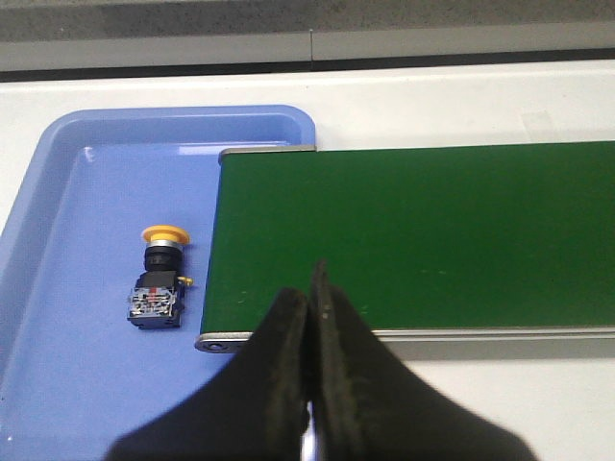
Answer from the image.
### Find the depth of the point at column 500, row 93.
about 50.6 cm

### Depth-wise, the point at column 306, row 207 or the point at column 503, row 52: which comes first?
the point at column 306, row 207

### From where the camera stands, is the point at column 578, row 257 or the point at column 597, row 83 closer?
the point at column 578, row 257

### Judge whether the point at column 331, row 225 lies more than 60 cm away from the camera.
nope

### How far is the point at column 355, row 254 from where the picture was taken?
about 32.8 cm

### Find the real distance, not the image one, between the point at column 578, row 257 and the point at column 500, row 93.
about 24.3 cm

